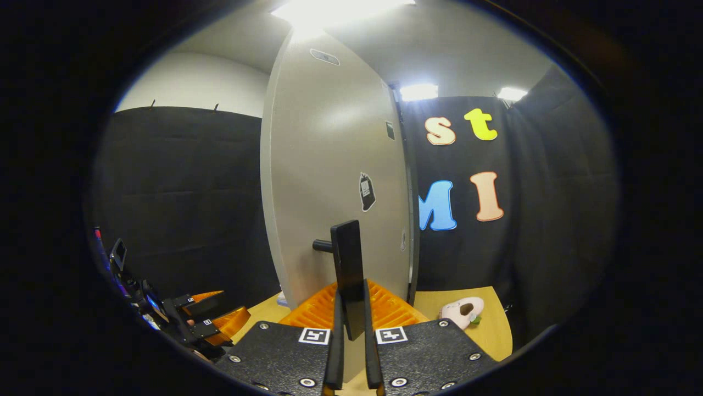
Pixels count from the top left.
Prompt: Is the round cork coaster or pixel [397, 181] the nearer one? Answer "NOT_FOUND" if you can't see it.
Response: NOT_FOUND

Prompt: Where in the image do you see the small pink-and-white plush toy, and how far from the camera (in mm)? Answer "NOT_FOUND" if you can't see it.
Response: [461, 311], 432 mm

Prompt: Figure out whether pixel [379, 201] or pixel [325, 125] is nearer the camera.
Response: pixel [325, 125]

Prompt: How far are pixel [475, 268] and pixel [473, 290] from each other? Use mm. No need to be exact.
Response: 140

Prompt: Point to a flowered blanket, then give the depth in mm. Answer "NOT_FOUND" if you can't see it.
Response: NOT_FOUND

